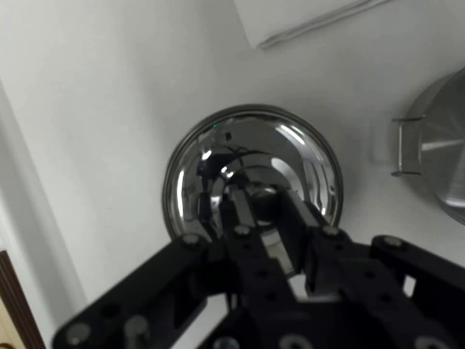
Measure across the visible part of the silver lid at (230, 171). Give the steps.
Actual span: about 9.0 cm
Edge pixels: (164, 179), (335, 159)
Span in the image = sqrt((335 - 164)^2 + (179 - 159)^2) = 172 px
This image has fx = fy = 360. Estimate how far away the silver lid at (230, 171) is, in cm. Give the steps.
Distance = focal length * actual span / span in the image = 360 * 9.0 / 172 = 18.8 cm
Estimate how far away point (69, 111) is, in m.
0.246
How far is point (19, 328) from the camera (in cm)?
25.4
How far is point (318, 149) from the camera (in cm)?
18.4
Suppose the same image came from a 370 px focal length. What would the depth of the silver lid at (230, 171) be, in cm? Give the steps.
Distance = focal length * actual span / span in the image = 370 * 9.0 / 172 = 19.4 cm
